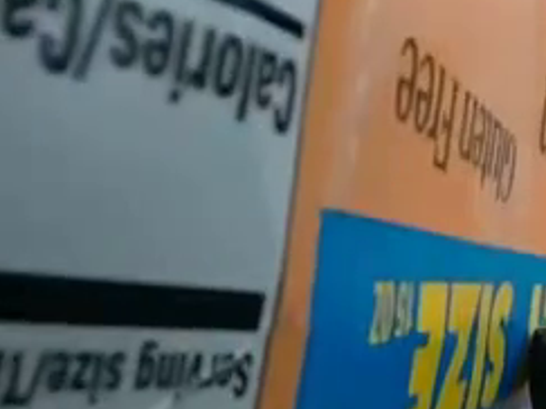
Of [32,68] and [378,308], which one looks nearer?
[32,68]

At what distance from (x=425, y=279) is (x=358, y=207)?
0.051 feet

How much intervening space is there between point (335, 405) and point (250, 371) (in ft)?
0.041

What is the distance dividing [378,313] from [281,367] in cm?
1.4

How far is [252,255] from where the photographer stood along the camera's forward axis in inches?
2.41

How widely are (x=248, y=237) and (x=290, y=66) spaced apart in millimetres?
15

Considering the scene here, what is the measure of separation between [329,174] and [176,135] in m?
0.017

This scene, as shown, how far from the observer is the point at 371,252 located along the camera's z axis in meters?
0.072

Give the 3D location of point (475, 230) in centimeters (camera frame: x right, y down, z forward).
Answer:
(2.5, 0.3, 8.8)

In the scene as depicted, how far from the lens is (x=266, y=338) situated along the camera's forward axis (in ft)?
0.208

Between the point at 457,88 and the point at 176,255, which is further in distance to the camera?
the point at 457,88

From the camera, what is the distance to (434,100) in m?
0.079

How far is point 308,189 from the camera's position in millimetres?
65

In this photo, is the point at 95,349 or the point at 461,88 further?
the point at 461,88

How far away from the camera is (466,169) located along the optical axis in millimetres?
85

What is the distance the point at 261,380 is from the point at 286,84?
0.084 feet

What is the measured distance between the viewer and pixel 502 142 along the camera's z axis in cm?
9.1

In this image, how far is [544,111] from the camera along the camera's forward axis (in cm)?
9.8

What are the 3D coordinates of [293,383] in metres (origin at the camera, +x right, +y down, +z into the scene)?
(0.002, 0.016, 0.066)

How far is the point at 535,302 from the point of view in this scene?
10.2 cm

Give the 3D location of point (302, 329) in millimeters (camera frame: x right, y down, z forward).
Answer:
(3, 11, 66)
